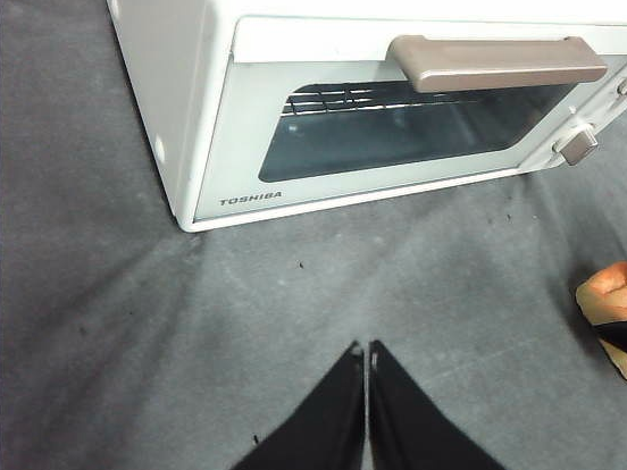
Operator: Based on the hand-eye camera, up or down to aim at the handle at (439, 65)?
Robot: Up
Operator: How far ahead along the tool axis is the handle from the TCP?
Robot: About 14.7 centimeters
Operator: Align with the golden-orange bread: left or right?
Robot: Right
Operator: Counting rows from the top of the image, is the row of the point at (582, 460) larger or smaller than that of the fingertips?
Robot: Larger
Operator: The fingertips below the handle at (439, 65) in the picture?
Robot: Yes
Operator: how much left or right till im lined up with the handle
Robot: Right: 3.2 centimeters
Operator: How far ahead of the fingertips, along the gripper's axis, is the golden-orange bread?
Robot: About 28.4 centimeters
